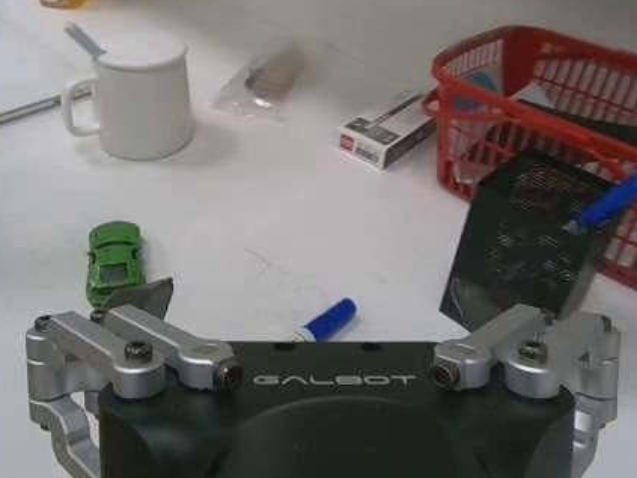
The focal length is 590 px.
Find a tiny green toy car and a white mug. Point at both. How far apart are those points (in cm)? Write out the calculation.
Tiny green toy car: pixel (116, 240), depth: about 42.6 cm
White mug: pixel (139, 82), depth: about 50.7 cm
Difference across the image: about 12.5 cm
Depth difference = 50.7 - 42.6 = 8.1 cm
Distance = sqrt(difference across the image^2 + depth difference^2) = sqrt(12.5^2 + 8.1^2) = 14.9 cm
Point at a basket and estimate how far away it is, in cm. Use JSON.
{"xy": [625, 106], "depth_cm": 53.7}
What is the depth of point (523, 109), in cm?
42.3
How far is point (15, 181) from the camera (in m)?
0.51
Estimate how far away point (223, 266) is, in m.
0.44
